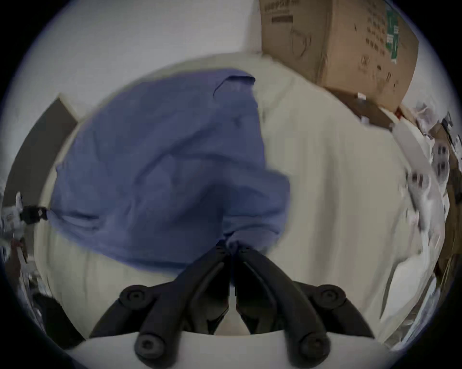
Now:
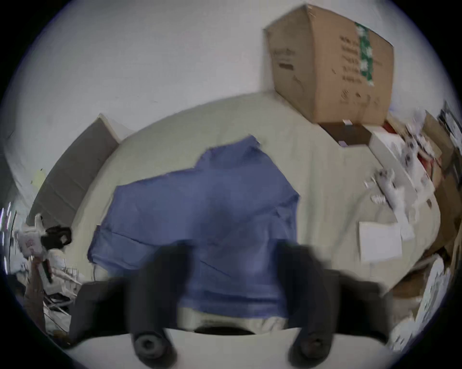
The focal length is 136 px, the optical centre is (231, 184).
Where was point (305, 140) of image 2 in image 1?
[311, 103]
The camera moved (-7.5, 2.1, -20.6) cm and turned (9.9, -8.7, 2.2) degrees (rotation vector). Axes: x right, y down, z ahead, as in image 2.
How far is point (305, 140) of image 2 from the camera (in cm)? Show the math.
In image 1: (311, 103)
Lens distortion: too large to triangulate
Estimated depth ≈ 41.1 cm
